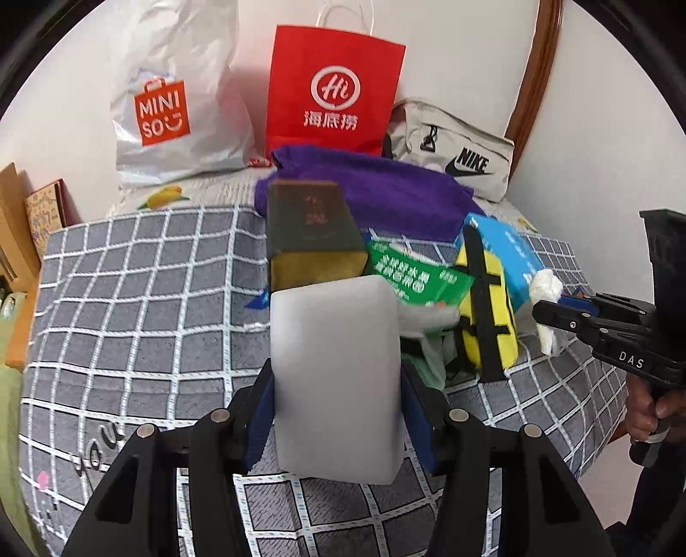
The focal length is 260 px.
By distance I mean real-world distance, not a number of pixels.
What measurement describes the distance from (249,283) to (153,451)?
0.19 meters

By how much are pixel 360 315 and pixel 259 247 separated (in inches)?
8.11

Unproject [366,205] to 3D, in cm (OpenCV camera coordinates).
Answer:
(3.4, -11.0, 30.1)

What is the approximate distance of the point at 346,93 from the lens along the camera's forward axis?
358 millimetres

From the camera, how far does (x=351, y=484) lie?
0.442 ft

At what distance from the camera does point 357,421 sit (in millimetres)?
88

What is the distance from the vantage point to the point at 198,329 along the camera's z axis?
19.1 cm

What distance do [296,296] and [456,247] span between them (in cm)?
31.1

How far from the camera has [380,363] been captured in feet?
0.29

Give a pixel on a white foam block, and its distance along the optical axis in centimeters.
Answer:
(334, 343), 9.4 centimeters

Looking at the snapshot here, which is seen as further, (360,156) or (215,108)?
(360,156)

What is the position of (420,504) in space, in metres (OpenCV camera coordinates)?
(0.055, 0.138, 0.129)

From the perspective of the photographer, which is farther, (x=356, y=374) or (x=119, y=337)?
(x=119, y=337)

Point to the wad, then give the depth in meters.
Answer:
(545,285), 0.163 meters

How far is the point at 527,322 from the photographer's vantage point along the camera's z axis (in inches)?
9.22

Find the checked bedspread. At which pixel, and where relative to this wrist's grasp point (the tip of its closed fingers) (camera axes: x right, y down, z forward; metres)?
(129, 300), offset (-0.198, -0.032, 0.062)

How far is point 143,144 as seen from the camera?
0.26 metres

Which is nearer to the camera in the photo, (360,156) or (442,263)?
(442,263)

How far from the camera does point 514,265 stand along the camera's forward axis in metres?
0.24

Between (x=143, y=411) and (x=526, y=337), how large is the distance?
375 millimetres
